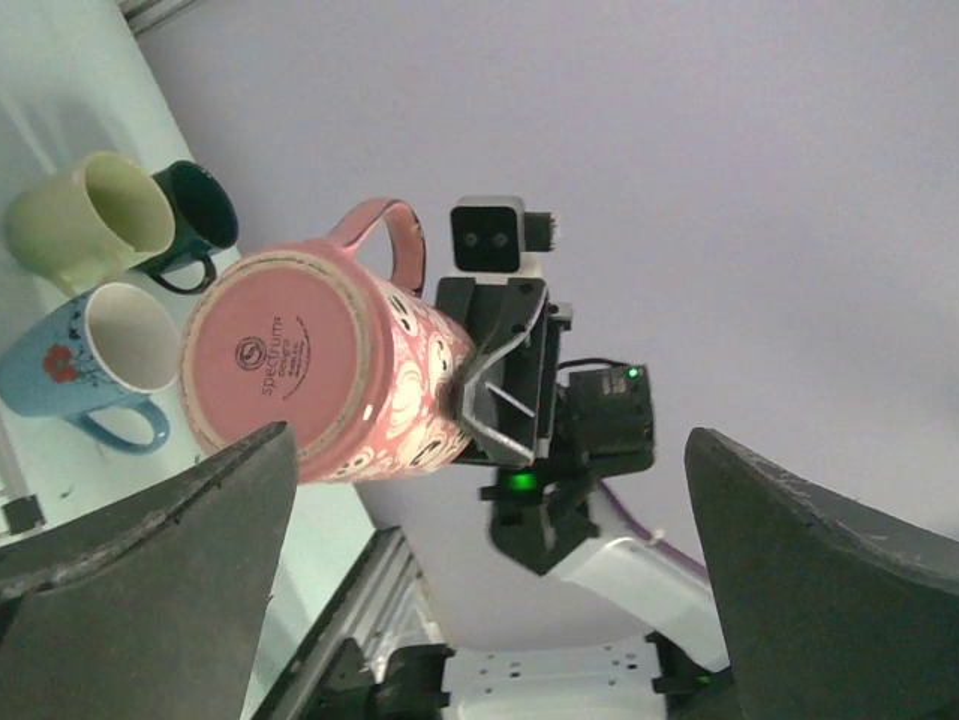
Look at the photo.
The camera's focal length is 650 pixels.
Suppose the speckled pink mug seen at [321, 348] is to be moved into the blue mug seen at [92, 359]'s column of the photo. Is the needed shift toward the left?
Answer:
yes
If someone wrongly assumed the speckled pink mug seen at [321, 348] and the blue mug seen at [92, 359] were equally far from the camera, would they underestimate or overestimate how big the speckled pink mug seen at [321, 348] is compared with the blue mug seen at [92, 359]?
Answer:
overestimate
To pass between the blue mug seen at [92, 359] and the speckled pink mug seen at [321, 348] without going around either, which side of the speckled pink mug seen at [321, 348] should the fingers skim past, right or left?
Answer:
left
